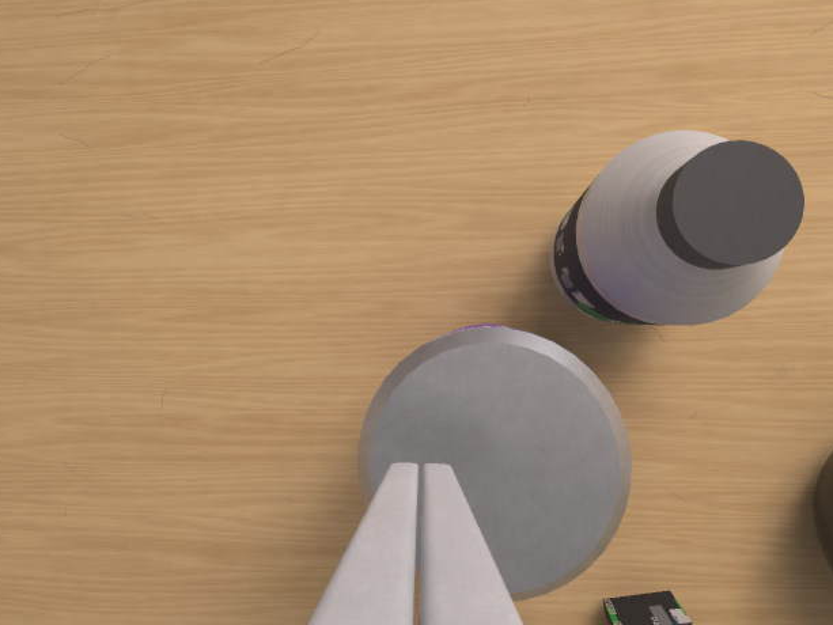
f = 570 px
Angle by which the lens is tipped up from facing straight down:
7°
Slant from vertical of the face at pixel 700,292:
35°
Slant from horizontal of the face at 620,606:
90°
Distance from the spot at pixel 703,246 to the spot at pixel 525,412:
6.0 cm
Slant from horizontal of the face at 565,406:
0°
